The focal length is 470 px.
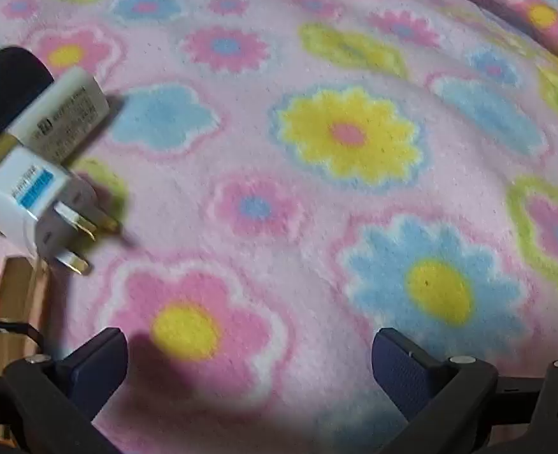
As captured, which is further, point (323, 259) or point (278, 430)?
point (323, 259)

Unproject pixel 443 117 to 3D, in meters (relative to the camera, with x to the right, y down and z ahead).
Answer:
(0.078, -0.051, 0.212)

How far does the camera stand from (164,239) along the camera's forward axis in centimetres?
18.5

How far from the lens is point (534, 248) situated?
7.12 inches

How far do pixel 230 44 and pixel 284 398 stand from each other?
7.40 inches

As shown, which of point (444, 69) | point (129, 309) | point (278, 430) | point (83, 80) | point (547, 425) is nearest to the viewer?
point (547, 425)

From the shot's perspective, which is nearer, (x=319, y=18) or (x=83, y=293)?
(x=83, y=293)

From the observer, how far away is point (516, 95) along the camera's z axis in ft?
0.84

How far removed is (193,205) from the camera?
0.19 meters

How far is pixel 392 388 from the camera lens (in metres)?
0.12

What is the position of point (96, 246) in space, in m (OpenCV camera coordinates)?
(-0.074, 0.008, 0.183)

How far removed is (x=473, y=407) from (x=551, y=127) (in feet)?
0.75

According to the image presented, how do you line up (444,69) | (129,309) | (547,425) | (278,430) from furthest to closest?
(444,69), (129,309), (278,430), (547,425)

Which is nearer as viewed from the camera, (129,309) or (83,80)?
(129,309)

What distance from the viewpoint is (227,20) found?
264 millimetres

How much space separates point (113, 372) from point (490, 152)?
7.29 inches

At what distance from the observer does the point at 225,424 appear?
14.9 centimetres

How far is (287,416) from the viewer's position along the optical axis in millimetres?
151

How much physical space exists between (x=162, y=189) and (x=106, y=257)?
38 millimetres

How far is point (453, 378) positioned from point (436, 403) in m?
0.02

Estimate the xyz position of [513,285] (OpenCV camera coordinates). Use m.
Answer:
(0.096, 0.024, 0.177)

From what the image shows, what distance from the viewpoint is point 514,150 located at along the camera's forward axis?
0.714 feet

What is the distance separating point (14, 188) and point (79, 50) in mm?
131
